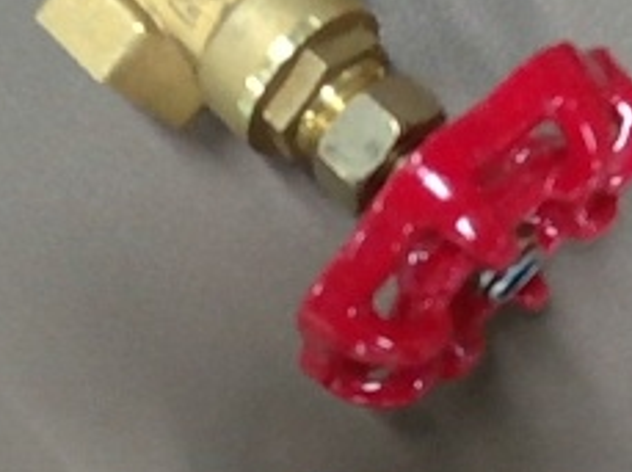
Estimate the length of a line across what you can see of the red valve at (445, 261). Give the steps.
True size ~ 5.0 cm
Opposite edges: (324, 383), (629, 78)
Apparent size = sqrt((629 - 324)**2 + (383 - 78)**2) = 431 px
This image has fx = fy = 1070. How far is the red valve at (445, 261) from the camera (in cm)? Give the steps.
Depth = focal length * true size / apparent size = 1070 * 5.0 / 431 = 12.4 cm
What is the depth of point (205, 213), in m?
0.161
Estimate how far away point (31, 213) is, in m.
0.164
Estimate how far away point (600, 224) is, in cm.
13.9
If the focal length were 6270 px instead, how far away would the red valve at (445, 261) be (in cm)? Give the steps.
Depth = focal length * true size / apparent size = 6270 * 5.0 / 431 = 72.7 cm
